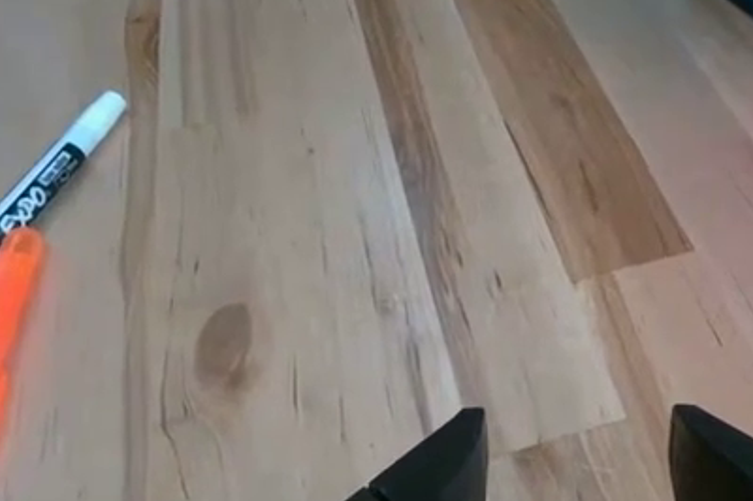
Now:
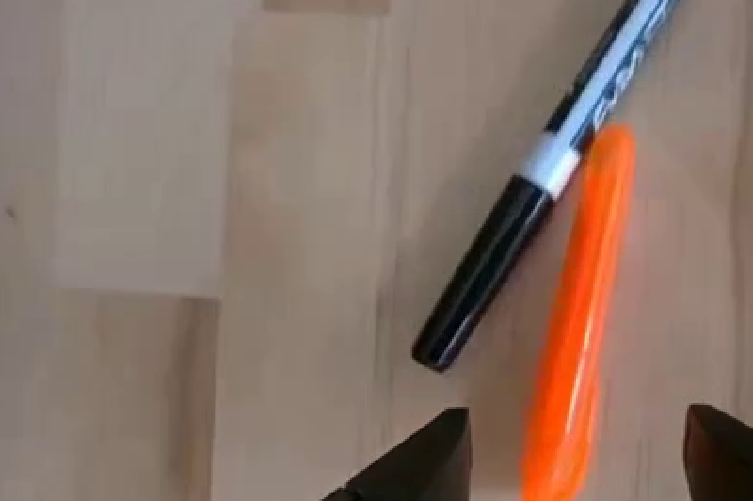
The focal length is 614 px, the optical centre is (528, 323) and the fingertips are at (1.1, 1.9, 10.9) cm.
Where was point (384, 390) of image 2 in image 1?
out of view
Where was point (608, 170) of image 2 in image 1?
[19, 255]
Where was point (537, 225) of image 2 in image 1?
out of view
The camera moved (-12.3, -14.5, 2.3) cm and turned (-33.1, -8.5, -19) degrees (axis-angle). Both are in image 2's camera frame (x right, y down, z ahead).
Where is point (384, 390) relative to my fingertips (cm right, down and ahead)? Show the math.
In image 1: out of view, so can't triangulate
Depth: about 14.6 cm
Right of the camera = (x - centre x) * depth / focal length = (384 - 528) * 14.6 / 614 = -3.4 cm
Down from the camera = (y - centre y) * depth / focal length = (390 - 323) * 14.6 / 614 = 1.6 cm
Offset = (right, down, depth) - fingertips = (-3.4, 1.6, 14.6) - (1.1, 1.9, 10.9) = (-4.5, -0.3, 3.7) cm
Between the fingers? no
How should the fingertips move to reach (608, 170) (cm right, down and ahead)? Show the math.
In image 1: (19, 255)
Lens distortion: small
Without the rotation = (19, 255) rotated by (33.1, 8.5, 19) degrees = (133, -353)
Disparity in y = -353 - 170 = -523 px
Pixels from centre = -353 - 323 = -676 px
Depth = (focal length * move down - pixels from centre * move ahead) / disparity = (614 * (-14.5) - (-676) * 2.3) / (-523) = (-8903 - (-1554.8)) / (-523) = -7348.2 / (-523) = 14.1 cm
Right of the camera = (x - centre x) * depth / focal length = (608 - 528) * 14.1 / 614 = 1.8 cm
Down from the camera = (y - centre y) * depth / focal length = (170 - 323) * 14.1 / 614 = -3.5 cm
Offset = (right, down, depth) - fingertips = (1.8, -3.5, 14.1) - (1.1, 1.9, 10.9) = (0.7, -5.4, 3.2) cm
Between the fingers? no
